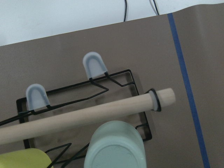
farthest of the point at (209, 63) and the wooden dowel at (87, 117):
The point at (209, 63).
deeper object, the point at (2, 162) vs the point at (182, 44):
The point at (182, 44).
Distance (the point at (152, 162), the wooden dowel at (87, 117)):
21.6 centimetres.
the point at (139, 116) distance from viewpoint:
30.3 centimetres.
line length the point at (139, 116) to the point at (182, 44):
16.3 centimetres.
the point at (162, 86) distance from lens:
31.0 centimetres.
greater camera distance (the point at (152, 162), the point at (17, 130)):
The point at (152, 162).
